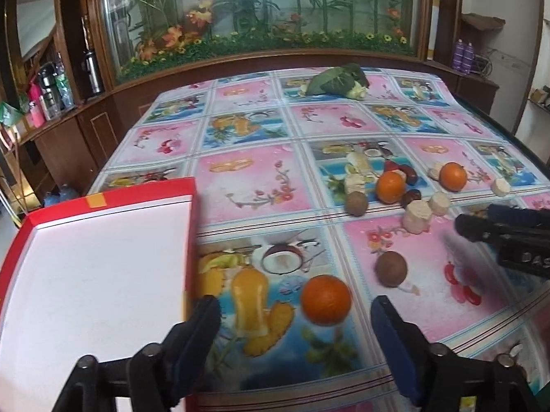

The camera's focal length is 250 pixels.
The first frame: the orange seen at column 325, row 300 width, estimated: 33 mm
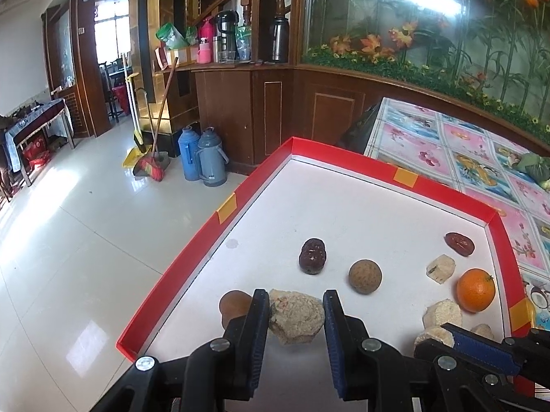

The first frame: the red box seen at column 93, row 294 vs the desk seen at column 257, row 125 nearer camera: the red box
